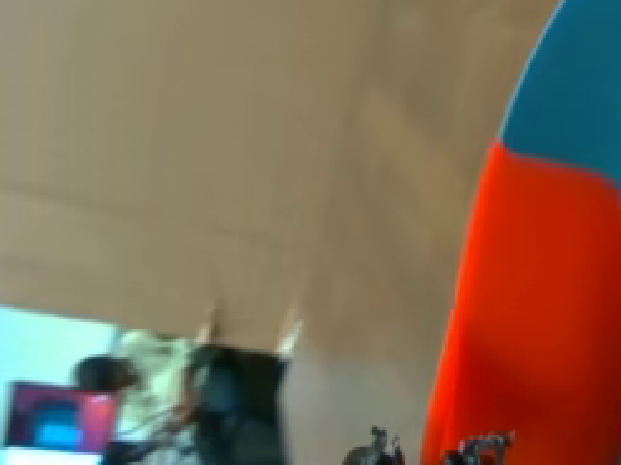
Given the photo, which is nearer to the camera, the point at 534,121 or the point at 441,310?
the point at 534,121

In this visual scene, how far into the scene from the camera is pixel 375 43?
0.938 m

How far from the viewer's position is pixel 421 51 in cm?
75.2

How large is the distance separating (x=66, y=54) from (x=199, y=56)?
13.8 centimetres

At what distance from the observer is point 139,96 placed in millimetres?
953

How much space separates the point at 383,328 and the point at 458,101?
0.669 feet

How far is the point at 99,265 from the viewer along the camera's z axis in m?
1.029

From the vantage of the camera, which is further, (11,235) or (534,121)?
(11,235)

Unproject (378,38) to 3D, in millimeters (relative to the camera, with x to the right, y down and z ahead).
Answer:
(79, -222, 927)

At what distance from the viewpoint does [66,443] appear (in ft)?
10.817

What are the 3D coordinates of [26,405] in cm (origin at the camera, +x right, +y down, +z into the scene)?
(-103.3, 64.1, 328.7)

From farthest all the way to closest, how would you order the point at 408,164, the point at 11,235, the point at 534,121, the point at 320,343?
the point at 11,235 → the point at 320,343 → the point at 408,164 → the point at 534,121

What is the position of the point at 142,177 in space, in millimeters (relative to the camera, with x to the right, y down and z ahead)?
(-190, -66, 991)

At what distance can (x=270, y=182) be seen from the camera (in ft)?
3.309

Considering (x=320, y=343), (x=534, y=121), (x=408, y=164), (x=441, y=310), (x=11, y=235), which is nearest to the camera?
(x=534, y=121)

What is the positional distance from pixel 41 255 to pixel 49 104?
182 millimetres

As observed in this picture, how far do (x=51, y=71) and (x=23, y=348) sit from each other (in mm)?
2695

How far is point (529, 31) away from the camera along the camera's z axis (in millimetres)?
512

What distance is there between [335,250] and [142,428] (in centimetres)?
255.8

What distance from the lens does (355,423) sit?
0.717 m

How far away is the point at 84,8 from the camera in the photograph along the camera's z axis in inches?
35.81

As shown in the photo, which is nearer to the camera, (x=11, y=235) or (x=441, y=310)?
(x=441, y=310)

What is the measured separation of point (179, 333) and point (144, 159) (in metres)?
0.231
